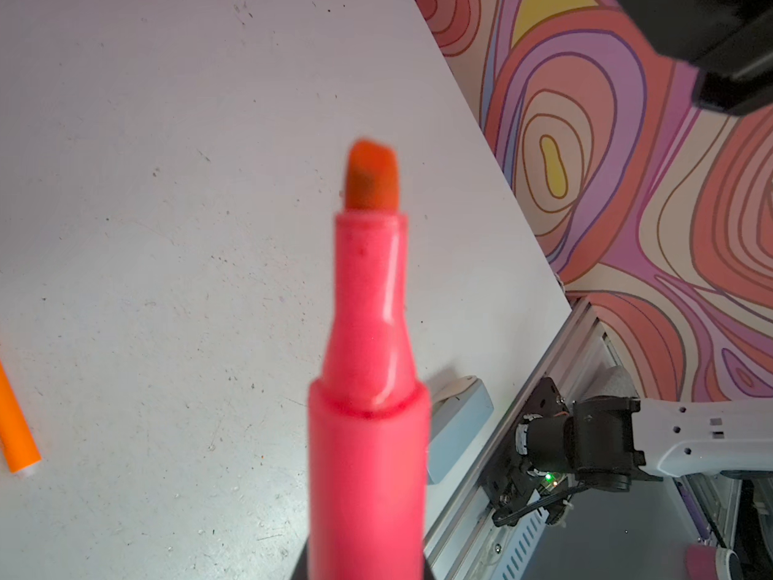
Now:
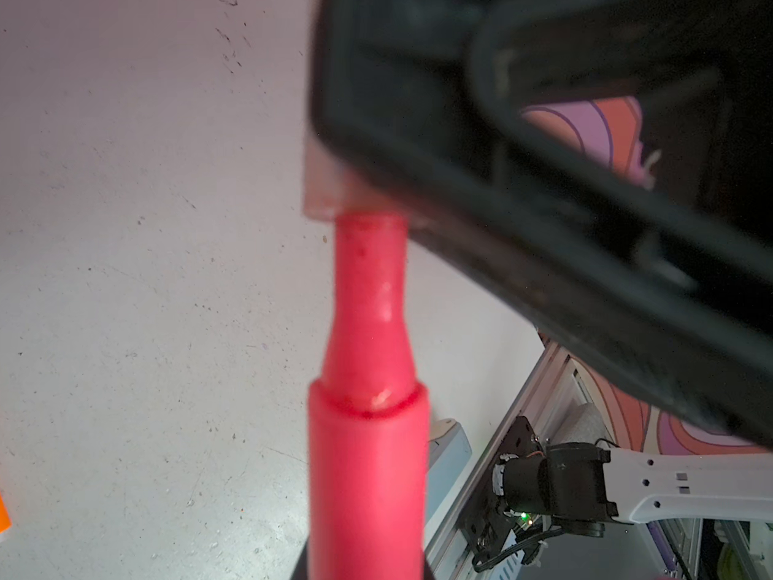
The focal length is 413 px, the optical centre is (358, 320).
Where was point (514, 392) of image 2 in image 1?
[539, 353]
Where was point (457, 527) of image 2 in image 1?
[479, 484]
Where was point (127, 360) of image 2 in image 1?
[146, 308]
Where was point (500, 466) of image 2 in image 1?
[524, 426]
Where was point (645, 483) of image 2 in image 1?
[676, 430]
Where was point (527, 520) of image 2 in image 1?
[552, 481]
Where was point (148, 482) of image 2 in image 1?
[169, 426]
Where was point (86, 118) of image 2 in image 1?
[98, 69]
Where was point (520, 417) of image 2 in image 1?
[545, 378]
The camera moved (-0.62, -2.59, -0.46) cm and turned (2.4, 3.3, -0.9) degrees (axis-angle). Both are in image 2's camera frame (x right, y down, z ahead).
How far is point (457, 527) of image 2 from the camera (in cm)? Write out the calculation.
In image 1: (479, 484)
Lens distortion: small, but non-square pixels can throw off triangulation
Depth by eye ≈ 47.4 cm
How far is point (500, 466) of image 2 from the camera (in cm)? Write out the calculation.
In image 1: (524, 426)
Lens distortion: small, but non-square pixels can throw off triangulation
Depth by eye ≈ 52.4 cm
